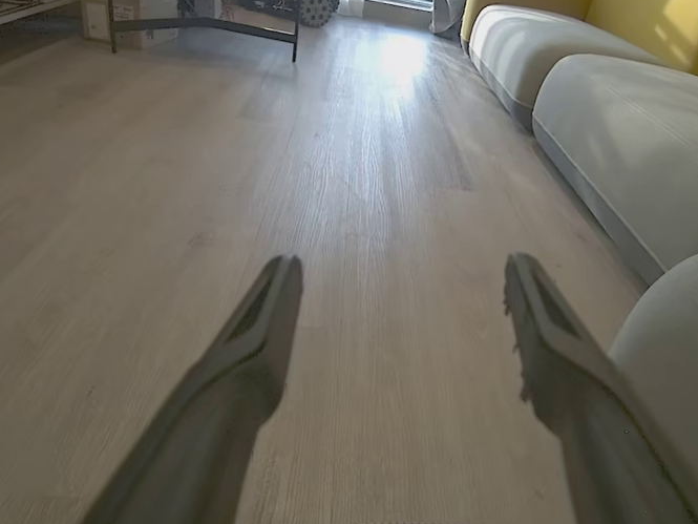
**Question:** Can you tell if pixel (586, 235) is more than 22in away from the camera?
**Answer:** Yep

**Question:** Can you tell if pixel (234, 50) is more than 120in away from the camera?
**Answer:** Nope

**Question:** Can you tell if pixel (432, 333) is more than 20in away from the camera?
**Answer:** Yep

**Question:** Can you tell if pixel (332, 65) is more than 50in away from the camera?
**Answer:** Yep

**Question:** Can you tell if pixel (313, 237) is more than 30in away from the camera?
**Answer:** Yep

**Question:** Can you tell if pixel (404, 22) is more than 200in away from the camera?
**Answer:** Nope

